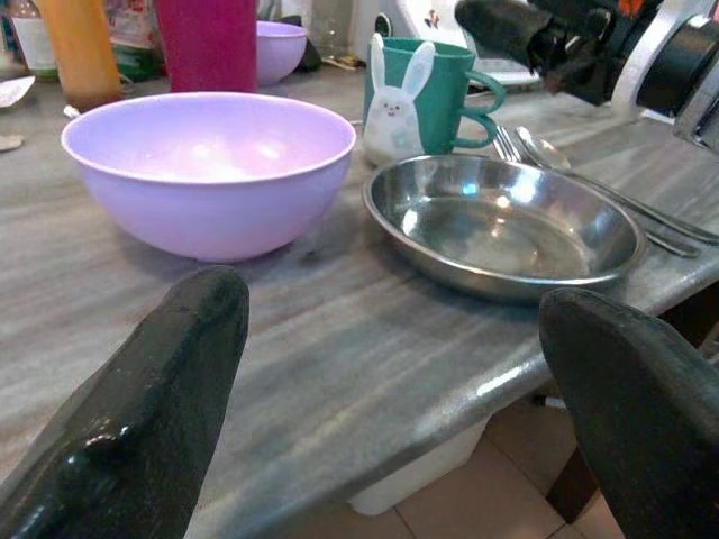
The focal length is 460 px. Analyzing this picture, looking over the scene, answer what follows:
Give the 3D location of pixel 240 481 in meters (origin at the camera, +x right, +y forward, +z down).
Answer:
(-0.039, 0.143, 0.067)

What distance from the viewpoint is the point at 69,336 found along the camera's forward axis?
187mm

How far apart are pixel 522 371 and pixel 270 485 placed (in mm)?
113

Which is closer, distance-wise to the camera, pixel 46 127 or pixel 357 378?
pixel 357 378

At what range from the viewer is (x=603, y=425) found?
78 millimetres

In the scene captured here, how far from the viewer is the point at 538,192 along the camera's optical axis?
298 mm

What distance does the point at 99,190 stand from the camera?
0.623 ft

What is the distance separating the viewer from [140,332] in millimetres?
68

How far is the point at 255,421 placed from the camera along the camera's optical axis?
162 millimetres

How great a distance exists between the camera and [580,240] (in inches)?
10.76

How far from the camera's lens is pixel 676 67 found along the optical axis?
22.3 centimetres

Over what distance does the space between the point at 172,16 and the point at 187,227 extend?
0.967 feet

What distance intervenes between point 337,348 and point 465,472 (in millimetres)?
840

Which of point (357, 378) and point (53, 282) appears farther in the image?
point (53, 282)

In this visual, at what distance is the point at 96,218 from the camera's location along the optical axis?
0.27 meters

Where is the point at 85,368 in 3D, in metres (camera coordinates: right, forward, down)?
(-0.107, 0.174, 0.038)

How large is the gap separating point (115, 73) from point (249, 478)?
0.42 metres

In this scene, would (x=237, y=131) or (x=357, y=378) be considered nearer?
(x=357, y=378)

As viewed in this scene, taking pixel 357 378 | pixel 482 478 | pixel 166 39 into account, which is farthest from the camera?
pixel 482 478

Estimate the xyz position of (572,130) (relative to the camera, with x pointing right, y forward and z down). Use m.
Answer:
(0.232, 0.505, -0.154)

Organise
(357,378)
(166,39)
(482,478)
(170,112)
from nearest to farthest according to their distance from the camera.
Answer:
(357,378) → (170,112) → (166,39) → (482,478)

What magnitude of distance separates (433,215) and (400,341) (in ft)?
0.35

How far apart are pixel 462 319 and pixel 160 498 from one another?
173 millimetres
